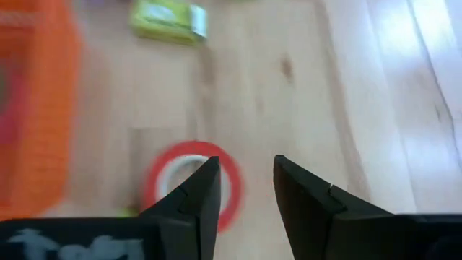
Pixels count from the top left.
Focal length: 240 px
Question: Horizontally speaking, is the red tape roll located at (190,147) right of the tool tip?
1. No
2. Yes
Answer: 1.

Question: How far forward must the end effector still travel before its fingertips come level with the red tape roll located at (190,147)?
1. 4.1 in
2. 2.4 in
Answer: 2.

